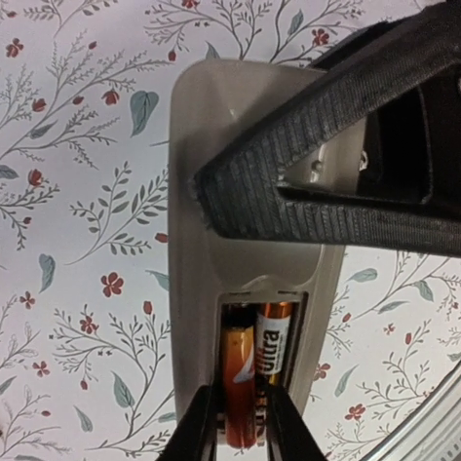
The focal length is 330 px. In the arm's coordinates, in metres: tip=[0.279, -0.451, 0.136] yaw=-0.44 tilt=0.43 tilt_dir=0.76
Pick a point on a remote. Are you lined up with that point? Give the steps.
Remote: at (200, 195)
Spot straight below the gripper: (242, 401)
Error right in the image: about -0.012 m
Error up in the image: about 0.061 m
Image right, in the arm's axes = (cos(yaw), sin(yaw)) = (cos(-0.44), sin(-0.44)) = (0.905, -0.426)
Image up, in the arm's axes = (-sin(yaw), cos(yaw)) = (0.426, 0.905)
Move = error right * image right + error up * image up = -0.012 * (0.905, -0.426) + 0.061 * (0.426, 0.905) = (0.015, 0.060) m
New position = tip + move = (0.279, -0.451) + (0.015, 0.060) = (0.294, -0.391) m
Distance to move = sqrt(0.015^2 + 0.060^2) = 0.062 m
Lined up (within 0.02 m)? 0.062 >= 0.02, so no
